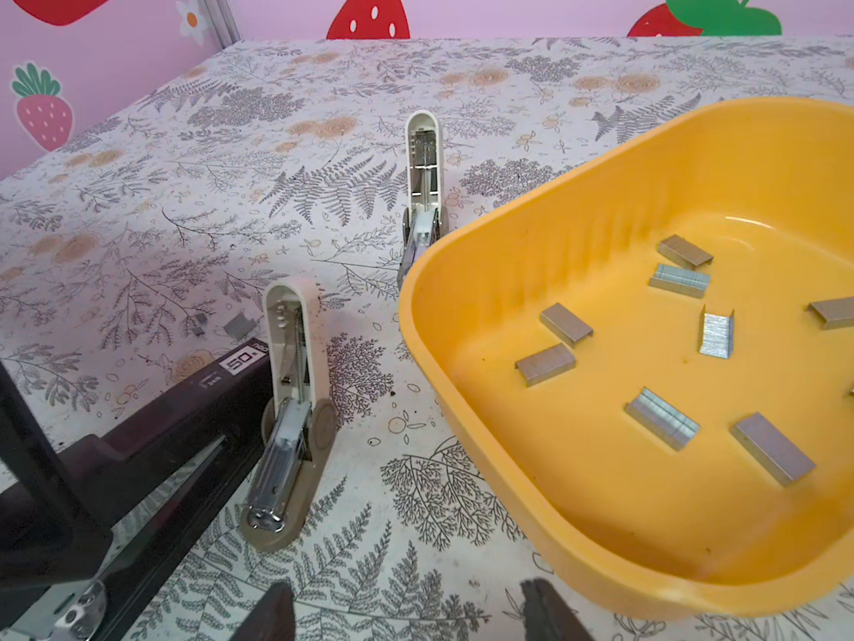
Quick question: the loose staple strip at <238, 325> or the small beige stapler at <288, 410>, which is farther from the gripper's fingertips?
loose staple strip
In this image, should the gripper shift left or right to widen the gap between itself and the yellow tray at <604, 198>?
left
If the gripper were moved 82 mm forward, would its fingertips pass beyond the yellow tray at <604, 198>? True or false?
false
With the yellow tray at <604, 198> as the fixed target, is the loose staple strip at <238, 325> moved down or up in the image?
up
